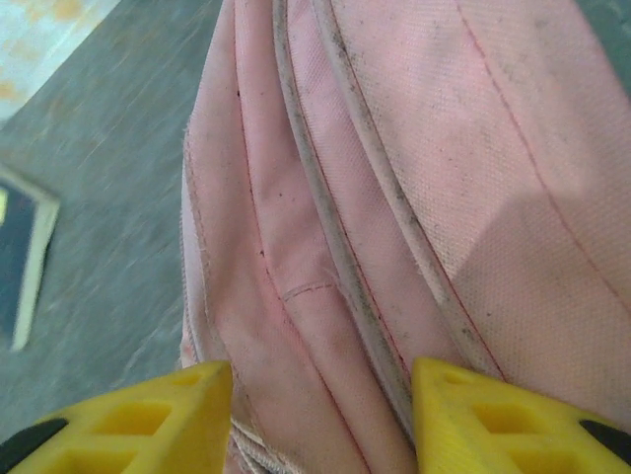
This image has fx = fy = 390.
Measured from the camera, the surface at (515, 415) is 0.070 m away.
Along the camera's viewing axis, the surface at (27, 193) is 0.327 m out.
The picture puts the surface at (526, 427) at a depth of 0.068 m.
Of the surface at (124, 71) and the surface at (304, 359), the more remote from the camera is the surface at (124, 71).
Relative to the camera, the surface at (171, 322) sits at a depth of 0.214 m.
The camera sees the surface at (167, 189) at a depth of 0.230 m.
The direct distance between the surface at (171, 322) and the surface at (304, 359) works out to 0.142 m.
